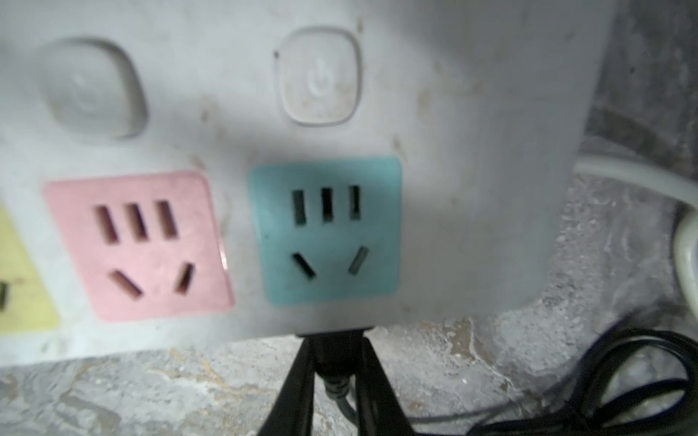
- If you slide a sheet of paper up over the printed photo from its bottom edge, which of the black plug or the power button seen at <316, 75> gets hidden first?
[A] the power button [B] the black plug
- [B]
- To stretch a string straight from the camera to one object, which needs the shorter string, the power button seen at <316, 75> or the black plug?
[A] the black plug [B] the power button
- [B]
